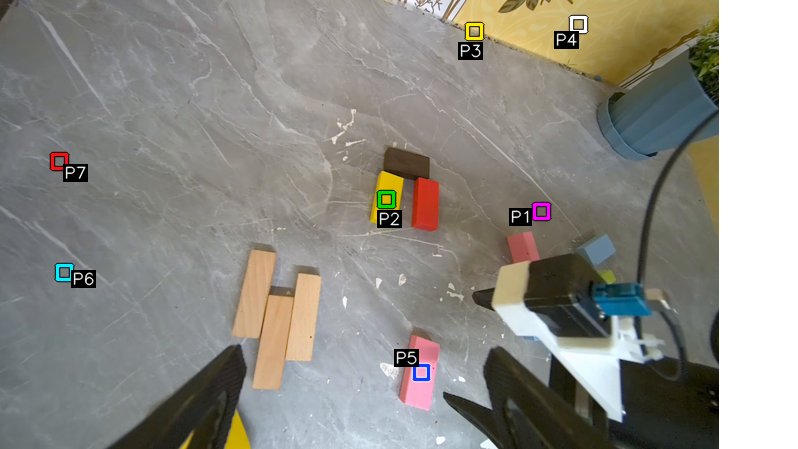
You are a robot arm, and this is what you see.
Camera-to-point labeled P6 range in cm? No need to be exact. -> 22 cm
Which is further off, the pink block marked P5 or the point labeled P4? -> the point labeled P4
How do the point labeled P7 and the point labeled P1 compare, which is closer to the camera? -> the point labeled P7
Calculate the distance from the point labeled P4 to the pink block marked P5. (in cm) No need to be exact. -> 64 cm
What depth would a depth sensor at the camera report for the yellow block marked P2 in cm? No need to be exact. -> 31 cm
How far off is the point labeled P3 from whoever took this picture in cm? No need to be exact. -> 47 cm
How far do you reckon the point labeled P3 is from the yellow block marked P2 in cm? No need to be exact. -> 40 cm
